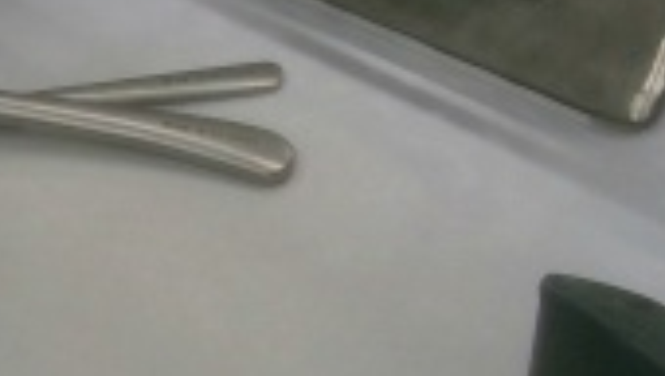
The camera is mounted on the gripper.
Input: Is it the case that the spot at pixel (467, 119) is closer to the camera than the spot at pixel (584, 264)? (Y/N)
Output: N
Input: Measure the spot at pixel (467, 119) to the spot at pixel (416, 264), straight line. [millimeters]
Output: about 59 millimetres
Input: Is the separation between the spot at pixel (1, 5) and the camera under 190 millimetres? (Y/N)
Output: N
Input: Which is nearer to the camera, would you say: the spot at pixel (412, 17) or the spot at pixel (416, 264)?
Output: the spot at pixel (416, 264)
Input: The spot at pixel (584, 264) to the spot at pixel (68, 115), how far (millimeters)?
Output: about 153 millimetres
